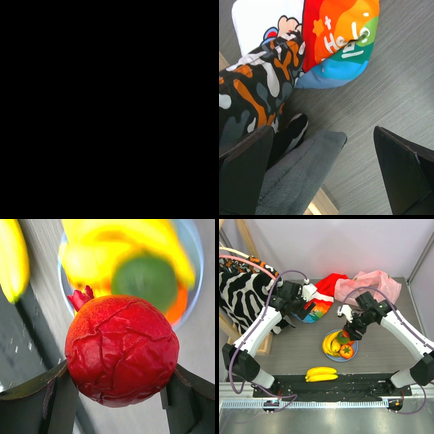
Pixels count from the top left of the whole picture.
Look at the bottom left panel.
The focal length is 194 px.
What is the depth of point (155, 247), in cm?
20.9
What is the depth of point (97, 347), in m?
0.091
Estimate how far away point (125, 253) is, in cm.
20.4
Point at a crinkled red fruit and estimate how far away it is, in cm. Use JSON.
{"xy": [122, 349], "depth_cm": 9.1}
